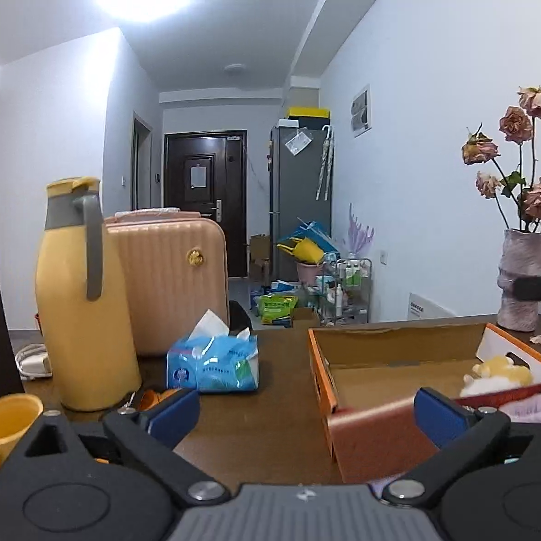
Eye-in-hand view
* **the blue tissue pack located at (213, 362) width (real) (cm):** 12.9
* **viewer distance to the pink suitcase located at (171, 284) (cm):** 52.9
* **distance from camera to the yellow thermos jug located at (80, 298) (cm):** 35.6
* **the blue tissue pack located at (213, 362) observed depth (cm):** 46.1
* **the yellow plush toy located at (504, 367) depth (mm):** 421
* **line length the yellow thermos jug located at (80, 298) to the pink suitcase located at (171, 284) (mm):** 185
